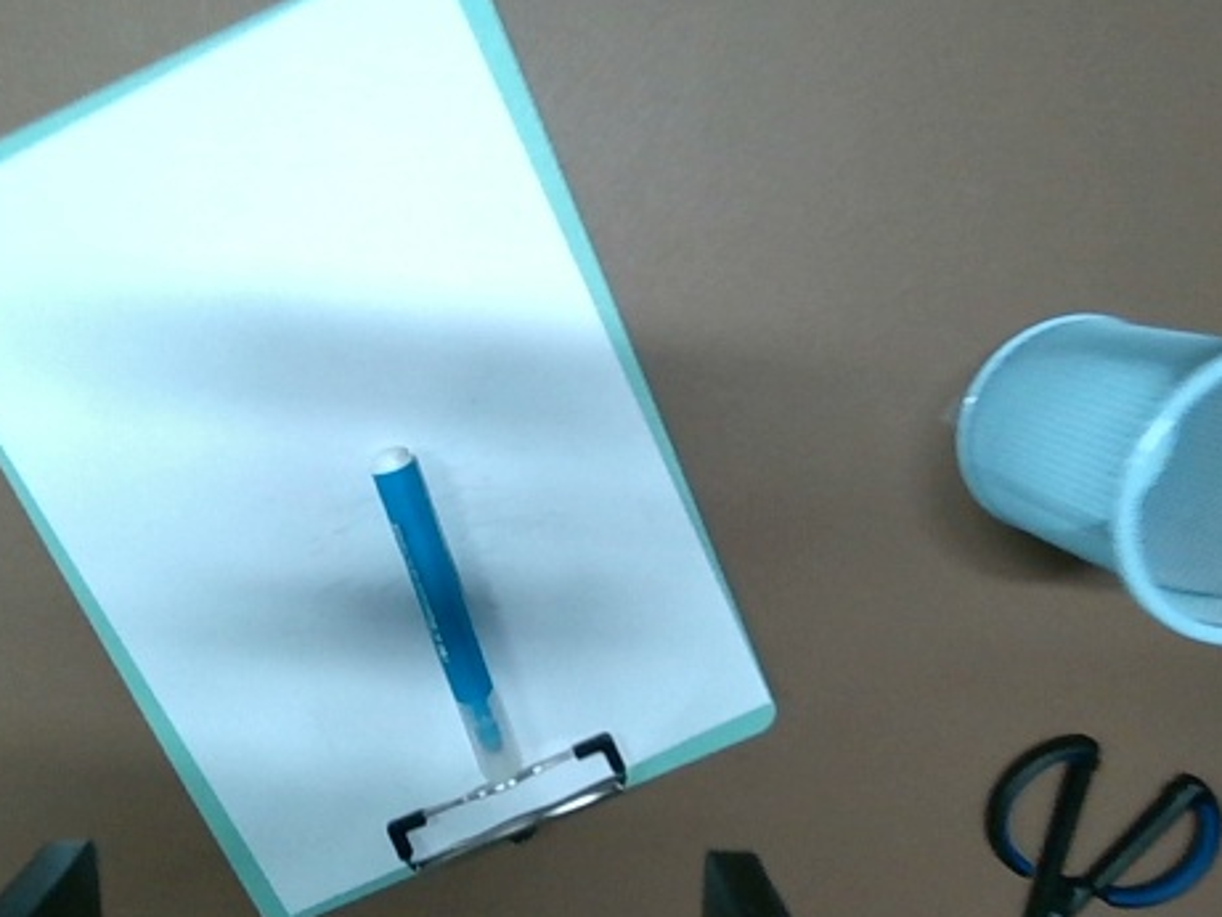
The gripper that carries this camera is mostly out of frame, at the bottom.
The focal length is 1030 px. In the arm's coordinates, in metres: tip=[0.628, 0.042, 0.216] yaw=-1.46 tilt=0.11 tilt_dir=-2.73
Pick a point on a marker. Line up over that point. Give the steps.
Marker: pixel (398, 473)
Going straight down, the gripper lands at: (423, 545)
Gap right in the image ~ -0.008 m
Gap up in the image ~ 0.027 m
Image right, in the arm's axes = (cos(yaw), sin(yaw)) = (cos(-1.46), sin(-1.46)) = (0.111, -0.994)
Image up, in the arm's axes = (-sin(yaw), cos(yaw)) = (0.994, 0.111)
Move = gap right * image right + gap up * image up = -0.008 * (0.111, -0.994) + 0.027 * (0.994, 0.111) = (0.026, 0.011) m
Goal = tip + move = (0.628, 0.042) + (0.026, 0.011) = (0.654, 0.053) m
Distance to move = sqrt(0.026**2 + 0.011**2) = 0.028 m
Lined up to begin with (within 0.02 m)? 0.028 >= 0.02, so no
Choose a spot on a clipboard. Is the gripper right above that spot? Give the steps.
Clipboard: pixel (292, 253)
Going straight down, the gripper lands at: (423, 545)
Gap right in the image ~ -0.043 m
Gap up in the image ~ 0.102 m
Image right, in the arm's axes = (cos(yaw), sin(yaw)) = (cos(-1.46), sin(-1.46)) = (0.111, -0.994)
Image up, in the arm's axes = (-sin(yaw), cos(yaw)) = (0.994, 0.111)
Move = gap right * image right + gap up * image up = -0.043 * (0.111, -0.994) + 0.102 * (0.994, 0.111) = (0.097, 0.054) m
Goal = tip + move = (0.628, 0.042) + (0.097, 0.054) = (0.725, 0.096) m
Distance to move = sqrt(0.097**2 + 0.054**2) = 0.111 m
Lined up (within 0.02 m)? 0.111 >= 0.02, so no
